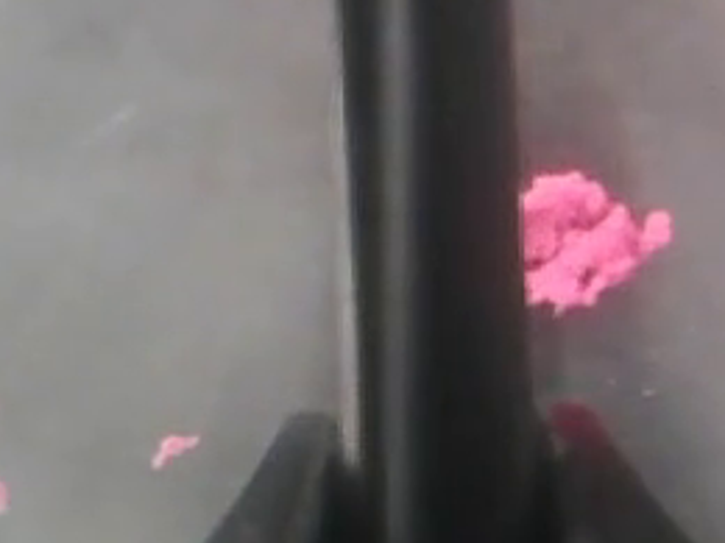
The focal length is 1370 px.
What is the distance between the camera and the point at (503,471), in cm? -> 10.5 centimeters
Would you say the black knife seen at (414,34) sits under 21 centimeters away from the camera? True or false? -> true
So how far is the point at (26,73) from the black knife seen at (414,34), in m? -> 0.053 meters
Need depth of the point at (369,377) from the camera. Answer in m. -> 0.108 meters
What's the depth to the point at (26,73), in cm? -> 14.7 centimeters
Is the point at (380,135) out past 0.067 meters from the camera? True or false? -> true
